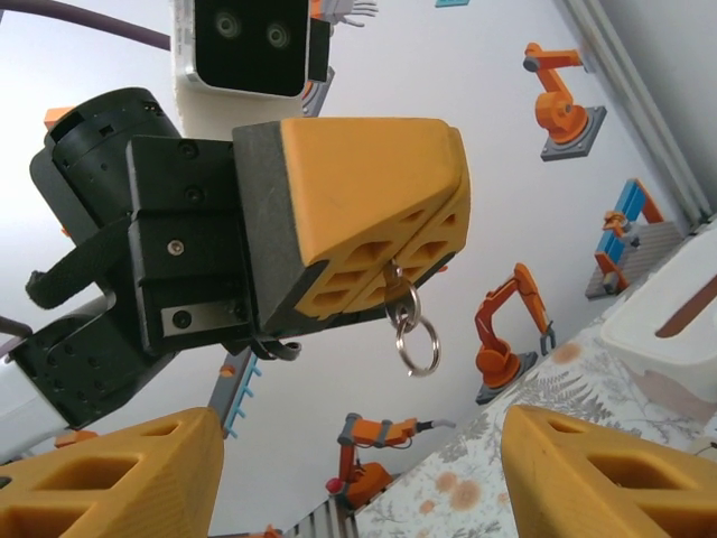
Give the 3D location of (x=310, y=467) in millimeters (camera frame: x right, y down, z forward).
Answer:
(-76, 309, 681)

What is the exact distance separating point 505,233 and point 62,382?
1.967 feet

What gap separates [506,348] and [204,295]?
0.641 meters

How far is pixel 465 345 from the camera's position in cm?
69.4

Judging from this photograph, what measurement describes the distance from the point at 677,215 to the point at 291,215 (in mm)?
822

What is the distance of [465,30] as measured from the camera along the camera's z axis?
0.621m

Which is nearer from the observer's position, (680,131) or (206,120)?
(206,120)

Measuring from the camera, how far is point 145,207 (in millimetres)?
132

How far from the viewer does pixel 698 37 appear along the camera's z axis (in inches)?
22.49

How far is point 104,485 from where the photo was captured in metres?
0.074

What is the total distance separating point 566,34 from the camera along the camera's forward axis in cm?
64.5

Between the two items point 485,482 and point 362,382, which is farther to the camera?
point 362,382

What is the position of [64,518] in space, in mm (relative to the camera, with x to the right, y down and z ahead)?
(-40, 34, 60)

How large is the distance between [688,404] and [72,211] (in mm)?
502

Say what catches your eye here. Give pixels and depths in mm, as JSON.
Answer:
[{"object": "key", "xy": [392, 291], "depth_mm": 120}]

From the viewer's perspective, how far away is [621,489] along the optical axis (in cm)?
6.1

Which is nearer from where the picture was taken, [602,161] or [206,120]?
[206,120]

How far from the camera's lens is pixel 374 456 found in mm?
695
